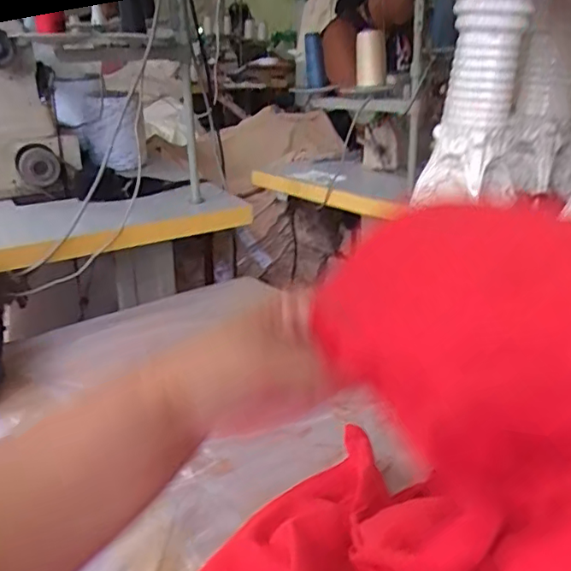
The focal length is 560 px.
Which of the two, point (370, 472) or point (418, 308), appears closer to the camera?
point (418, 308)

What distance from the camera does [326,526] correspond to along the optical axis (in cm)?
46.4

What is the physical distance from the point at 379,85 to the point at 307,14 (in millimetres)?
1753

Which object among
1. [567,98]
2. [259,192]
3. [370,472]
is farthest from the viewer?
[259,192]

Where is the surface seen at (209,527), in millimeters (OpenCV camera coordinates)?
(-68, 217, 500)

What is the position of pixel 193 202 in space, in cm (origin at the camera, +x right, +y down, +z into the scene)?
(-17.6, -16.0, 107.0)

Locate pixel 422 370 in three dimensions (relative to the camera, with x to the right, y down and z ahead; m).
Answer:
(0.071, 0.044, 0.289)

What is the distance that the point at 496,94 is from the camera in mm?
693

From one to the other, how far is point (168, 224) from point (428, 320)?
0.719m

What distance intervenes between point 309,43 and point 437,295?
912 mm

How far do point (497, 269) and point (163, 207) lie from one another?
0.890 m

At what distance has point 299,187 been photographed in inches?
48.31

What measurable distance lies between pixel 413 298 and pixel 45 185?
96.7 cm

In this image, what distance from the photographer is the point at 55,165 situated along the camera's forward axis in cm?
101.0

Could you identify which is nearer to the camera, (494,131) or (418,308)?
(418,308)

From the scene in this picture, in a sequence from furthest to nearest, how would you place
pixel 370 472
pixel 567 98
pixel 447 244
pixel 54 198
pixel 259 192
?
pixel 259 192 → pixel 54 198 → pixel 567 98 → pixel 370 472 → pixel 447 244

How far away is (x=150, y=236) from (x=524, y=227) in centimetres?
77.2

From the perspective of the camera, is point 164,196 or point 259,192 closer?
point 164,196

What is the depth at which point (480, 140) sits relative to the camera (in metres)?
0.710

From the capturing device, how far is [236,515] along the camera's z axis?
1.705 feet

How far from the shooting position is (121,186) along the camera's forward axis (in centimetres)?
102.5

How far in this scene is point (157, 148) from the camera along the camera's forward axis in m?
1.525

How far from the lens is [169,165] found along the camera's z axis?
5.165 feet
